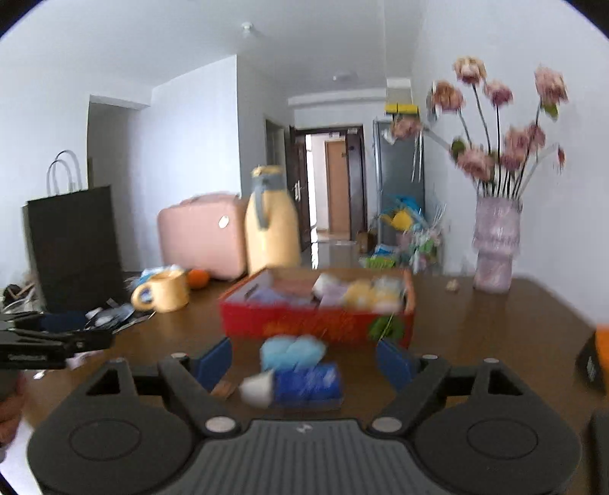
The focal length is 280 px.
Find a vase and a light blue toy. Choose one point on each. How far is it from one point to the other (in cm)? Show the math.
Vase: pixel (498, 215), depth ≈ 55.3 cm
Light blue toy: pixel (280, 353), depth ≈ 37.5 cm
Difference in the image plane ≈ 55.2 cm
Depth difference = 55.3 - 37.5 = 17.8 cm
Distance = √(difference in the image plane² + depth difference²) = √(55.2² + 17.8²) = 58.0 cm
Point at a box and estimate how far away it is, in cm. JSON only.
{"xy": [244, 318], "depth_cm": 47.7}
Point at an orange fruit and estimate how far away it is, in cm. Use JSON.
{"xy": [197, 279], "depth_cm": 75.9}
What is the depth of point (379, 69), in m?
3.032
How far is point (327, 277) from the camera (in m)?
0.634
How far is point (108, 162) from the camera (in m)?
3.314
